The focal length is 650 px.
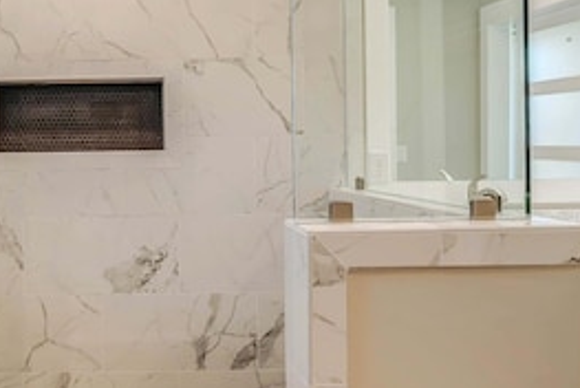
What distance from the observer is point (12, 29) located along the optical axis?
7.65 feet

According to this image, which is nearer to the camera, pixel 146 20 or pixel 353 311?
pixel 353 311

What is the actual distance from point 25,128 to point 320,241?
1.49m

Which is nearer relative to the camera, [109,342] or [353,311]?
[353,311]

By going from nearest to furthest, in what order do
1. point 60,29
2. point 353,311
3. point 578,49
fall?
point 353,311 → point 60,29 → point 578,49

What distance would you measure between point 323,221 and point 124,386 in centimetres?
142

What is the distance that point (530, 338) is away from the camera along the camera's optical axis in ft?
5.15

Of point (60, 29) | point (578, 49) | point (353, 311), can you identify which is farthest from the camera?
point (578, 49)

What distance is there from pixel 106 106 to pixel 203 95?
0.39 metres

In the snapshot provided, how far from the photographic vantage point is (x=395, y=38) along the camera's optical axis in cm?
183

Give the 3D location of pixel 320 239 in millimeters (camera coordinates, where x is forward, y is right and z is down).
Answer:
(1411, 50, 91)

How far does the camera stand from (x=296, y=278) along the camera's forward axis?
1.51 m

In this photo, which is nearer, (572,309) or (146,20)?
(572,309)

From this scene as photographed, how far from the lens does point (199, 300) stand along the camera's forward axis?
2.59 metres

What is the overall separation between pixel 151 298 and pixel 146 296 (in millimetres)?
20

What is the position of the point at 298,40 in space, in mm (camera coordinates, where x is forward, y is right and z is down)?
(1701, 11, -398)

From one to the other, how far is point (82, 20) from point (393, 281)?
1616 mm

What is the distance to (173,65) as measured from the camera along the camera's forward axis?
8.19ft

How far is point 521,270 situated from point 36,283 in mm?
1717

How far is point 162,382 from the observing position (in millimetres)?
2578

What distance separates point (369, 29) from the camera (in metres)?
1.83

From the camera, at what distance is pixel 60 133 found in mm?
2399

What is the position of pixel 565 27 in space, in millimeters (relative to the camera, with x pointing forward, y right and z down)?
(2846, 1032, -666)
